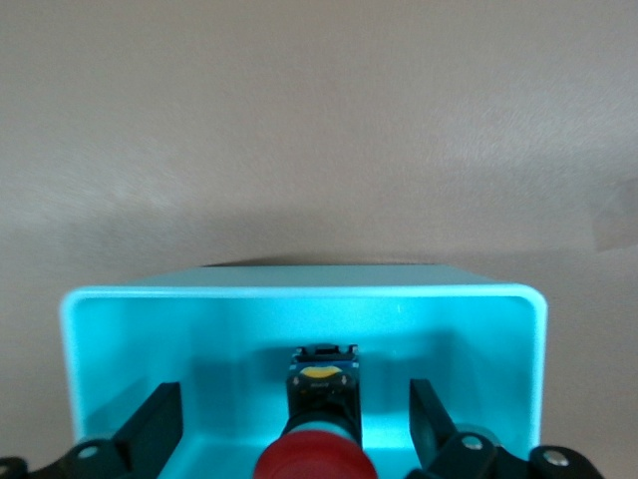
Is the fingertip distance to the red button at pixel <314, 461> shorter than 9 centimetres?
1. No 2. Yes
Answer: 2
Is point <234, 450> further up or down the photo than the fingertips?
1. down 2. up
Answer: 1
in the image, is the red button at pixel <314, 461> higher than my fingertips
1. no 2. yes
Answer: 1
